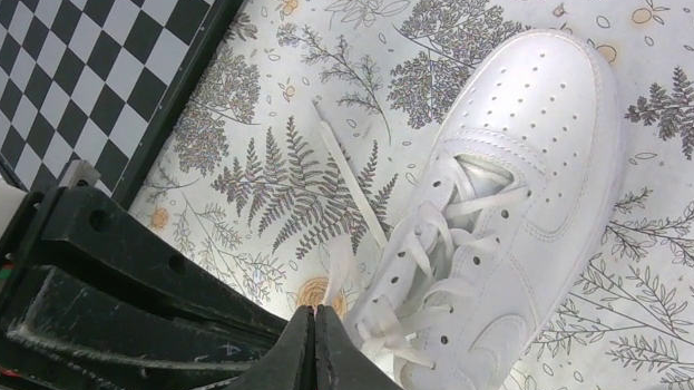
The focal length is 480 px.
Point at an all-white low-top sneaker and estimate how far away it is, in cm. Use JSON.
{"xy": [492, 245], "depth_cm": 21.4}
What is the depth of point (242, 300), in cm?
18.6
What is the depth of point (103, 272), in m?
0.160
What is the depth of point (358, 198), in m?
0.332
